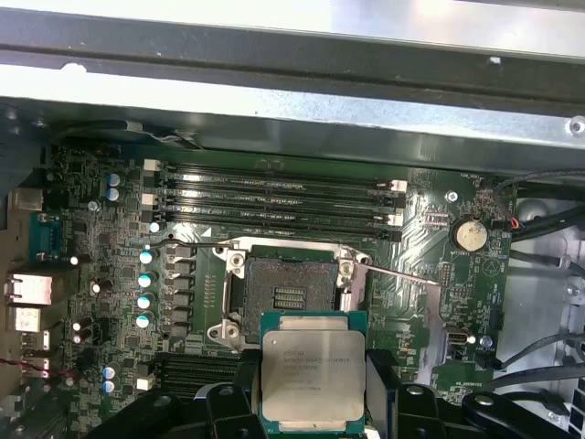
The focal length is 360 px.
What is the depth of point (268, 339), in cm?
15.0
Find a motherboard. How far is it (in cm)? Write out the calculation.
Location: (184, 242)
Edges: (74, 290), (508, 250)
Size in pixels = sqrt((508 - 74)**2 + (290 - 250)**2) = 436 px
Actual size ~ 28.6 cm
Distance from the camera = focal length * actual size / size in pixels = 360 * 28.6 / 436 = 23.6 cm
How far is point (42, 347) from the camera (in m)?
0.222
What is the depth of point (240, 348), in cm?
23.9
